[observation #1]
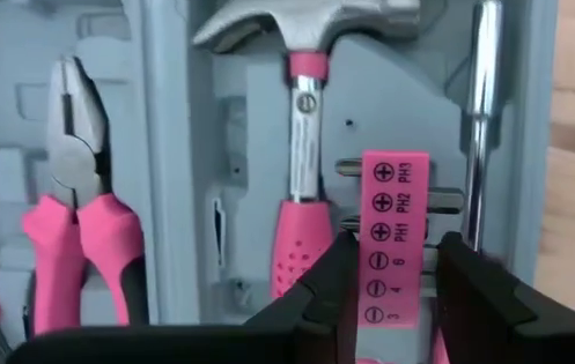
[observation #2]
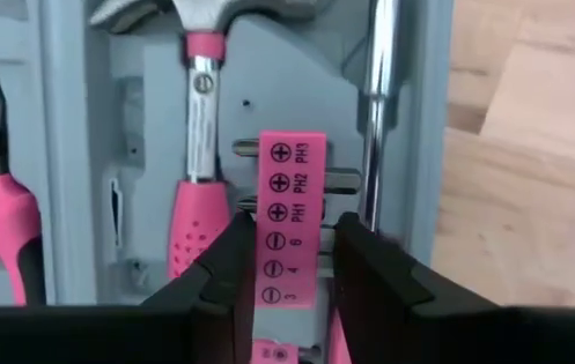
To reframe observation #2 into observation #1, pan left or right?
Left

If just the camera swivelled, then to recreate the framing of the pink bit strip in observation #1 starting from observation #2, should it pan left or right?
Left

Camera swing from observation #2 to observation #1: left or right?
Left

